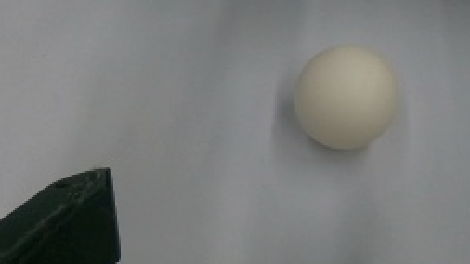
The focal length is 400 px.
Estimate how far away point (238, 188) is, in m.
0.166
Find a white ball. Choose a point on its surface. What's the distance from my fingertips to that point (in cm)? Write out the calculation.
Where the fingertips would meet: pixel (313, 183), depth ≈ 11.4 cm
White ball: pixel (348, 86), depth ≈ 14.4 cm
Forward = object depth − fingertip depth = 14.4 − 11.4 = 3.0 cm
Right of the fingertips ≈ 1.5 cm
Down from the fingertips ≈ -3.2 cm
Total distance = √(forward² + right² + down²) = √(3.0² + 1.5² + (-3.2)²) = 4.6 cm
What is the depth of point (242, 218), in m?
0.161
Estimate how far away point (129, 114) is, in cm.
18.3
